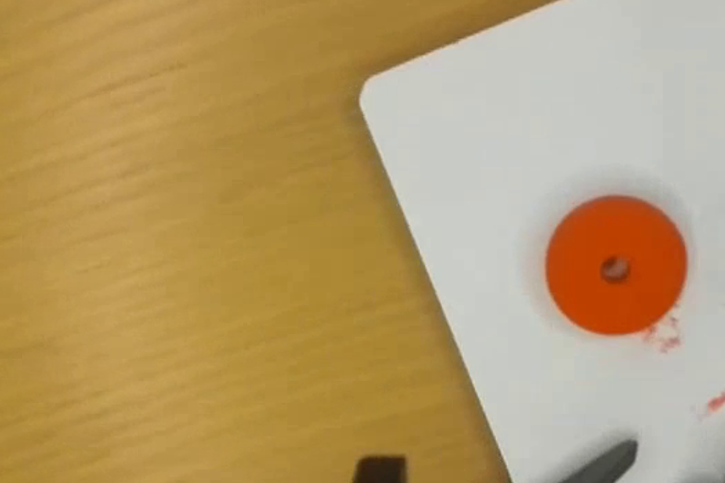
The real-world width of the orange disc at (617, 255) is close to 3.7cm.
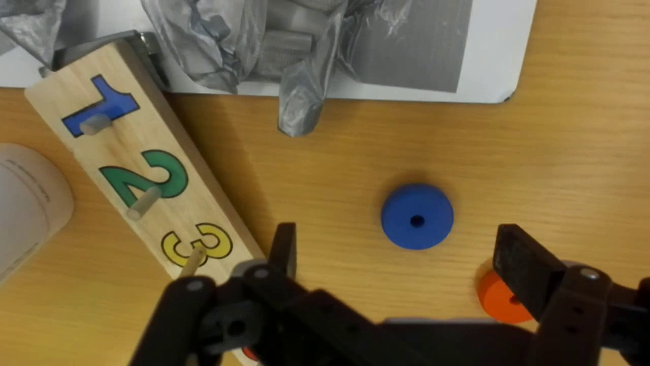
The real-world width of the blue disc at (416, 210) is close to 3.7cm.
